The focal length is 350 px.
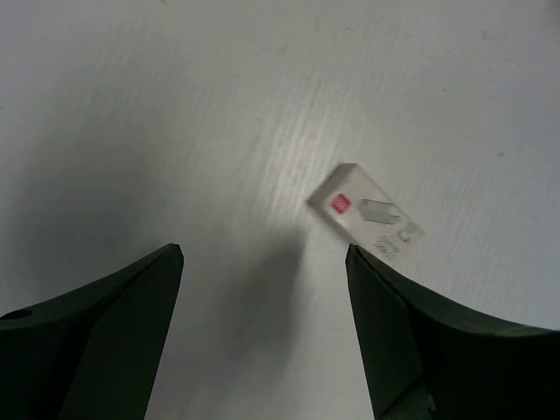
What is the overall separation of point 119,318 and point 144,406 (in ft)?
0.13

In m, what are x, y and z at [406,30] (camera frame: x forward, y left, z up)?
(0.197, -0.070, 0.100)

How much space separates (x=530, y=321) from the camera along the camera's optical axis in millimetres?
222

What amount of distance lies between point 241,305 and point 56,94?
0.14 metres

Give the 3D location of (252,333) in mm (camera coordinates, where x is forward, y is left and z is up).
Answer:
(187, 14, -66)

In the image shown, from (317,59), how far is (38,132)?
142 millimetres

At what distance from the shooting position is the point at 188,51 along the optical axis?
175 mm

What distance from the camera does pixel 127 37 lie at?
0.554 feet

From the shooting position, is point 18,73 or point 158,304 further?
point 18,73

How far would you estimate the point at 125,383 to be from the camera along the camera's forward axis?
3.81 inches

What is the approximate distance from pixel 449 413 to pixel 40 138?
0.19 m

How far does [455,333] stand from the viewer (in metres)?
0.06

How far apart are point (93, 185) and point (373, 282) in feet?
0.45

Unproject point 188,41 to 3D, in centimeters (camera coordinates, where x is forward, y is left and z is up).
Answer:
(17.4, 4.5, 8.4)

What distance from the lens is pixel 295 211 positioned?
0.620 ft

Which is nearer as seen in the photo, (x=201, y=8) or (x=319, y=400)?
(x=201, y=8)

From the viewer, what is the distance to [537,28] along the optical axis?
0.21 meters

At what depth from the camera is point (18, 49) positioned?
16.0 cm

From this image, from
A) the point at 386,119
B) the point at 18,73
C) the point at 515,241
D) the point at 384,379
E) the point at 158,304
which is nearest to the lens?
the point at 384,379

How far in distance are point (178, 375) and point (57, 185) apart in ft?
0.37

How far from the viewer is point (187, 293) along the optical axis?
0.18 m

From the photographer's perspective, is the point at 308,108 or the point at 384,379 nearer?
the point at 384,379

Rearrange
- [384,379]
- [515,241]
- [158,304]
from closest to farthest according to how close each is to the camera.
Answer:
1. [384,379]
2. [158,304]
3. [515,241]
